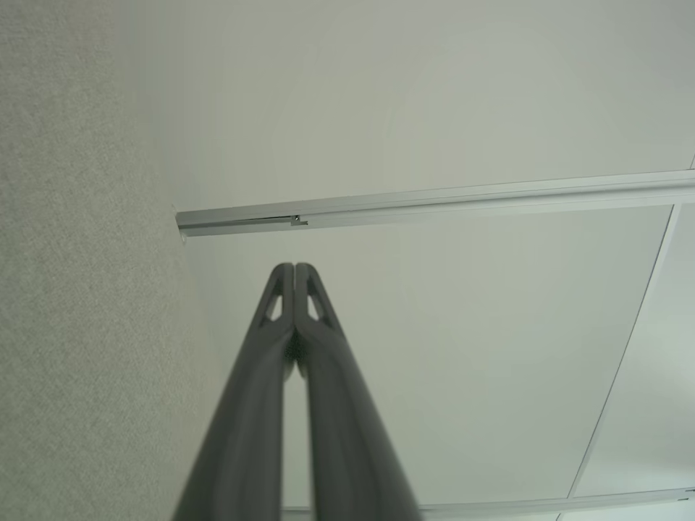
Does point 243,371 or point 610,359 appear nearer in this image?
point 243,371

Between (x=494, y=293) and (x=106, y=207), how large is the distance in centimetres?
80.7

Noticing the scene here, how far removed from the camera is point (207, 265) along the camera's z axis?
2.492 ft

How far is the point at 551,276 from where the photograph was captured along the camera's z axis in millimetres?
851

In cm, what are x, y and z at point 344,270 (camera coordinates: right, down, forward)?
(-0.8, 2.1, 79.5)

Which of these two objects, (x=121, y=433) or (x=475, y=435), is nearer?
(x=121, y=433)

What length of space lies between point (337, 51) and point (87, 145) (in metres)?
0.478

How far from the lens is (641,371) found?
0.991 meters

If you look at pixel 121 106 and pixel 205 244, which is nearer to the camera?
pixel 121 106

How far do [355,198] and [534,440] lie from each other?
90.3 centimetres

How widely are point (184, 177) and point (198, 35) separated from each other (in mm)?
246

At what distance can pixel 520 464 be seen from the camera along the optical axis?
1133 mm

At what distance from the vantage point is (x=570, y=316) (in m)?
0.901

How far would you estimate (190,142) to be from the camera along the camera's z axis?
0.618m

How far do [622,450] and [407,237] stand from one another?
39.01 inches

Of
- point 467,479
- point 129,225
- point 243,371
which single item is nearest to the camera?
point 243,371

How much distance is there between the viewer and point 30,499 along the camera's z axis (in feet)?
0.515

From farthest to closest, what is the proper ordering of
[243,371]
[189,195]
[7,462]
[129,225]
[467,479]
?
1. [467,479]
2. [189,195]
3. [129,225]
4. [7,462]
5. [243,371]

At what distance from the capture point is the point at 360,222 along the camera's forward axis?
0.743m

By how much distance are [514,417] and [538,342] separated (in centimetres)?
25.7

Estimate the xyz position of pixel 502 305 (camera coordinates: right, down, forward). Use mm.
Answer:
(356, 102, 873)

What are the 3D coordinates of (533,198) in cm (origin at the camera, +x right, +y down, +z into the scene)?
(37.1, -12.5, 75.4)

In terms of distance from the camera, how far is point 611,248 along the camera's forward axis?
0.835 m
